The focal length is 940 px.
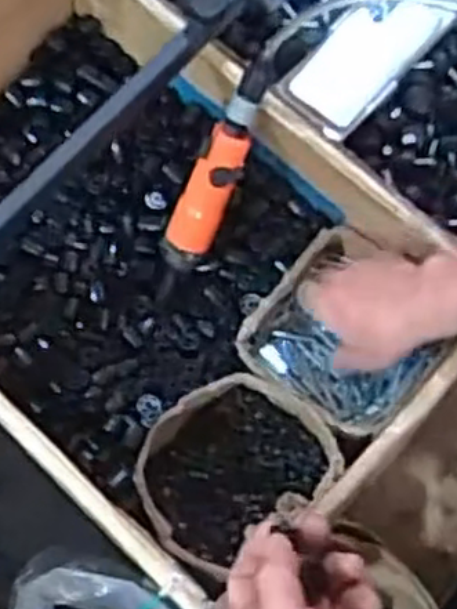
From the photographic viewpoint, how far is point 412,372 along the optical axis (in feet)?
2.795

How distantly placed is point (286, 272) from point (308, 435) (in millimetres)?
142

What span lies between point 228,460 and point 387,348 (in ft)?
0.586

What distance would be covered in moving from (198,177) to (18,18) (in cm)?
24.4

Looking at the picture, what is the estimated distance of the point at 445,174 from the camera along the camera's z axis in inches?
35.20

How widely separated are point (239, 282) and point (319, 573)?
0.323m

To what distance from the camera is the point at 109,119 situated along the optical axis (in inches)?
29.05

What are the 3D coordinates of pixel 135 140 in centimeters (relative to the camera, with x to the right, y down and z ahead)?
(-8.8, -15.7, 89.4)

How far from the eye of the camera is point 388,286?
75.6 centimetres

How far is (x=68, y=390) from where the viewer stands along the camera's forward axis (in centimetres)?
85.9

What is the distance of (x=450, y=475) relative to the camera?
914mm

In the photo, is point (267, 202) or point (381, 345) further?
point (267, 202)

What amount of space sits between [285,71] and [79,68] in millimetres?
202

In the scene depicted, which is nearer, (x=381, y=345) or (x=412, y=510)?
(x=381, y=345)

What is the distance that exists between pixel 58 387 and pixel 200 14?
13.95 inches

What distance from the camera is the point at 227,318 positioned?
869 mm

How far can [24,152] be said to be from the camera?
91.1cm

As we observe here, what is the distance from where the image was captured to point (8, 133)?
2.975 ft

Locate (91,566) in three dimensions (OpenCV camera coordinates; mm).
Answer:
(-102, 196, 710)

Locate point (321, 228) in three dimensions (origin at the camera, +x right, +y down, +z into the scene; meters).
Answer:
(0.083, -0.069, 0.858)
